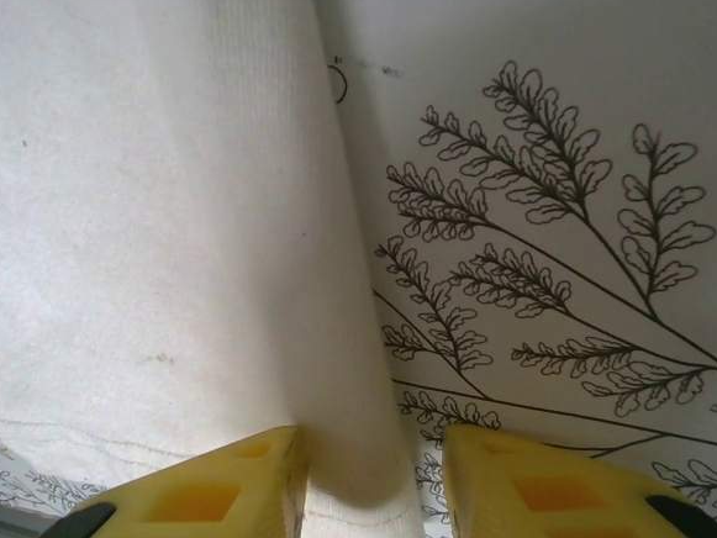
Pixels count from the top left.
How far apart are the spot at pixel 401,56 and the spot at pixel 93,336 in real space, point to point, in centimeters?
9.3 cm
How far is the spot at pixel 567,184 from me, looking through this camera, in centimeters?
6.2 cm
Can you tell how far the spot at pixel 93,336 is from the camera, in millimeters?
111 mm
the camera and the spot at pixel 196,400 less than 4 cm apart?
no
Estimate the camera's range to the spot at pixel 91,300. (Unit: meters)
0.106 m
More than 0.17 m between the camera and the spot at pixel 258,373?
no
